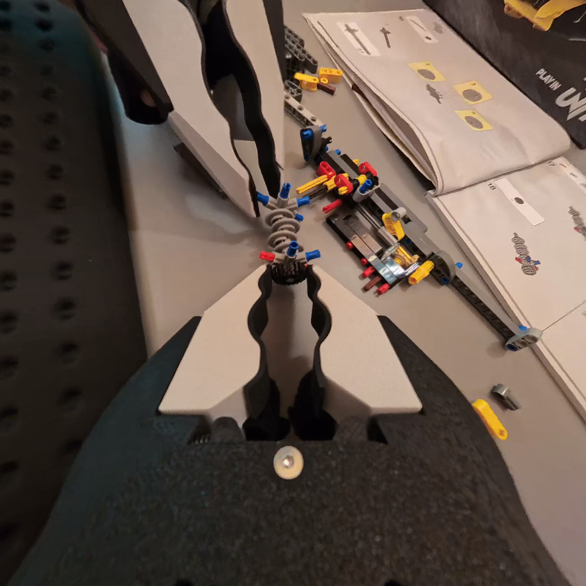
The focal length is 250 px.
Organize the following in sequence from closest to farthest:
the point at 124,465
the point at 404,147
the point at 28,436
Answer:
1. the point at 124,465
2. the point at 28,436
3. the point at 404,147

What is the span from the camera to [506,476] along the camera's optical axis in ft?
0.167

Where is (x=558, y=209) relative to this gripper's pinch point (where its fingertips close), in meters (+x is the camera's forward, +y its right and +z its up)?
(0.081, 0.253, 0.064)

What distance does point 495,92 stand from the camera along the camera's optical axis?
0.276 meters

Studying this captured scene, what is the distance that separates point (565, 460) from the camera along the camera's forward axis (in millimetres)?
160

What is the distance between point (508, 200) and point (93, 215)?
327mm

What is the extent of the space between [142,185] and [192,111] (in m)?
0.085

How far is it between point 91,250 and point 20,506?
0.114 metres

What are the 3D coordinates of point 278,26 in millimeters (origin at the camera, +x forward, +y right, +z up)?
(129, -8, 140)

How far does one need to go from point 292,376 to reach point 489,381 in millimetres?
138

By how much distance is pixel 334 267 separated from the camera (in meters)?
0.180

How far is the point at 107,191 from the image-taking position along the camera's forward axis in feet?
0.501

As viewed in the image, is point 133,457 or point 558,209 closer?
point 133,457

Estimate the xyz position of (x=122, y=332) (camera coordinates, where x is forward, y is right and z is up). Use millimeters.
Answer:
(129, -89, -21)

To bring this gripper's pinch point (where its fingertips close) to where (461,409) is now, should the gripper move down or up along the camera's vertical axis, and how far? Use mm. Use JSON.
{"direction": "down", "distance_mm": 45}

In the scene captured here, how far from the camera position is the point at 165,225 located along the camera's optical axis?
6.62 inches

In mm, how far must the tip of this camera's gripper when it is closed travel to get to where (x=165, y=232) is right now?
91

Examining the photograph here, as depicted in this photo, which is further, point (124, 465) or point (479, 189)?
point (479, 189)

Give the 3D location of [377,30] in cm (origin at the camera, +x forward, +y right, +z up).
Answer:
(28.7, 9.9, 30.6)

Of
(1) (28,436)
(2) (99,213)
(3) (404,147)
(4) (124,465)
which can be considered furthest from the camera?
(3) (404,147)

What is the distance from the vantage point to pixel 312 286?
12.6 cm

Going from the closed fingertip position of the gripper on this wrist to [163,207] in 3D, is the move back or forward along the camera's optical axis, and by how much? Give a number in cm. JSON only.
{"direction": "forward", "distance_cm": 2.0}

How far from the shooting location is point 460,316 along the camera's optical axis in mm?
184

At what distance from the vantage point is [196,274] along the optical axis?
161 mm

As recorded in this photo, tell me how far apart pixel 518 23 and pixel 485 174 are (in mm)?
217

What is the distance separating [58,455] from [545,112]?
0.523 m

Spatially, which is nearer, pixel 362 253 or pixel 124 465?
pixel 124 465
